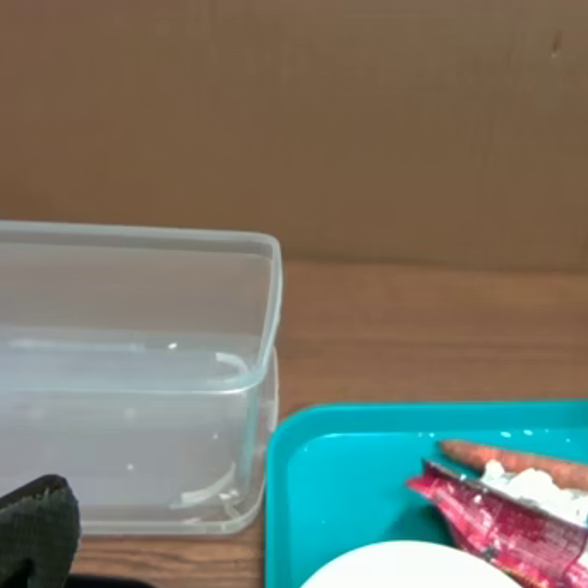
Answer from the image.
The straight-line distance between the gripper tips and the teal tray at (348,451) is 28.2 cm.
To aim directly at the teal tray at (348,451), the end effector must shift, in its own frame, down.
